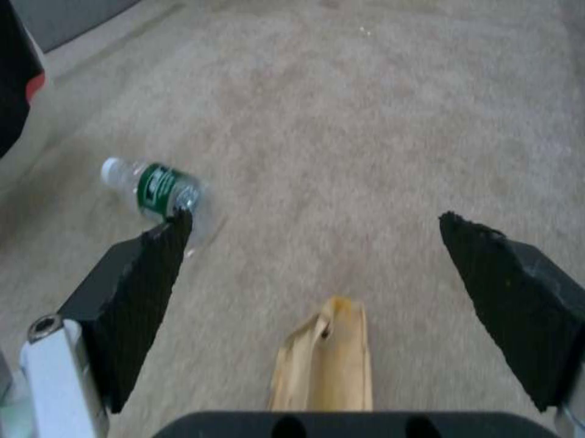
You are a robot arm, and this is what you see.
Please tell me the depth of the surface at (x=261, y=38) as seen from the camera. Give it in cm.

approx. 72.2 cm

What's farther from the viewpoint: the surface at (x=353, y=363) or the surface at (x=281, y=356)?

the surface at (x=281, y=356)

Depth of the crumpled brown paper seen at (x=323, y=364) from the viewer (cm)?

approx. 23.2 cm

